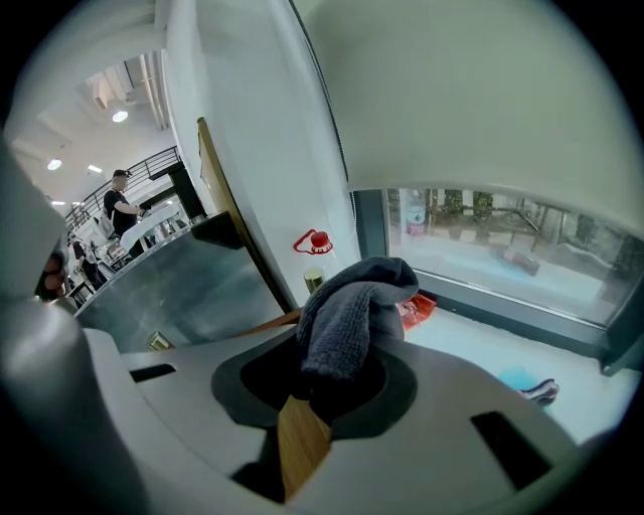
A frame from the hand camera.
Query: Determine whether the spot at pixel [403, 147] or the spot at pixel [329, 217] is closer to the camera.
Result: The spot at pixel [403, 147]
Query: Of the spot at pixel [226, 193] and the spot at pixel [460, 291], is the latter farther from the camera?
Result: Yes
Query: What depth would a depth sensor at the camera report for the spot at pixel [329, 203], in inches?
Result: 13.2 inches
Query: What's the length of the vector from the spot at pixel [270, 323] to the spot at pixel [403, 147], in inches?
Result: 12.9 inches
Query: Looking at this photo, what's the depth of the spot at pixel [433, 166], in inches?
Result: 7.3 inches
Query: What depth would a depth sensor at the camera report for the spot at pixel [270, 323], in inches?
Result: 6.5 inches
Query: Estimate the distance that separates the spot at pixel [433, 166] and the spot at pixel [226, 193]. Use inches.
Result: 15.0 inches
